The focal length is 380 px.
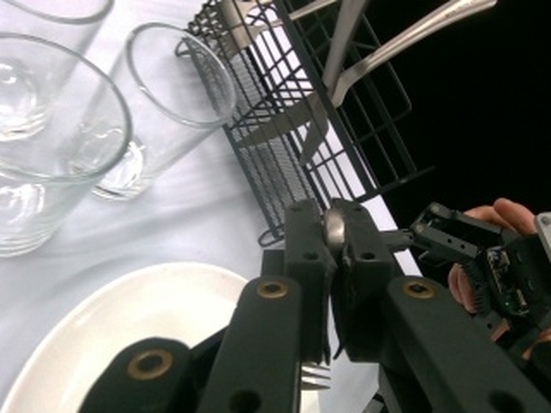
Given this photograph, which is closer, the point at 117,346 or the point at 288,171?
the point at 117,346

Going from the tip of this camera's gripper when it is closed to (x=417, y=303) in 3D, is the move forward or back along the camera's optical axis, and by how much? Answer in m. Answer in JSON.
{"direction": "back", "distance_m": 0.046}

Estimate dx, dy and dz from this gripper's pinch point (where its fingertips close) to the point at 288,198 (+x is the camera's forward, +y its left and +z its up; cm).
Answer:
(27.2, 0.0, 1.5)

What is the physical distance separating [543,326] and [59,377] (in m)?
0.291

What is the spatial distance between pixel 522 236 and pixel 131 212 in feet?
0.879

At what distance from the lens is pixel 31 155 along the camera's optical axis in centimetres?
20.9

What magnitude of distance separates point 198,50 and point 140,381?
0.201 meters

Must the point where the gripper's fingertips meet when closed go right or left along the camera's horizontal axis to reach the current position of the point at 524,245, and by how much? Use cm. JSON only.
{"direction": "right", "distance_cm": 15.1}

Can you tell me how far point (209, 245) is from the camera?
0.989 feet

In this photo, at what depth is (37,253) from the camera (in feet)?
0.722

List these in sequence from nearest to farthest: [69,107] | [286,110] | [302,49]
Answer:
[69,107]
[302,49]
[286,110]

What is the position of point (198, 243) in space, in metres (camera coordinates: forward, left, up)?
(0.296, 0.060, -0.029)

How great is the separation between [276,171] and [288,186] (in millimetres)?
21

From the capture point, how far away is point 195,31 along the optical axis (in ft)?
1.070

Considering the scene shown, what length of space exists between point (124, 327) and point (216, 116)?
0.449 ft

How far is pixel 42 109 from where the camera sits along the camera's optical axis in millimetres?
183

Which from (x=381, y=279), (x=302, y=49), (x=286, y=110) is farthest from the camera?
(x=286, y=110)

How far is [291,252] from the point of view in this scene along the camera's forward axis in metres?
0.084

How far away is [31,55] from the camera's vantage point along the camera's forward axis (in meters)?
0.153

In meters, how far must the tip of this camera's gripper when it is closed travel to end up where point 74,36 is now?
0.145

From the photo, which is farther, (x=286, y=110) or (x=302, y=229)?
(x=286, y=110)

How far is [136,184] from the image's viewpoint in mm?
248

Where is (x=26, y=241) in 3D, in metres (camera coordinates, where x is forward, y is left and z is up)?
(0.196, 0.129, -0.018)

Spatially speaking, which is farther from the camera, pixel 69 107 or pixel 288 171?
pixel 288 171

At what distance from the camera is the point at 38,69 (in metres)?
0.160

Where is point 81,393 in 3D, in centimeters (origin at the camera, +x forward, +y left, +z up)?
(20.1, 10.3, -10.0)

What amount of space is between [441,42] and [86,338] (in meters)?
0.635
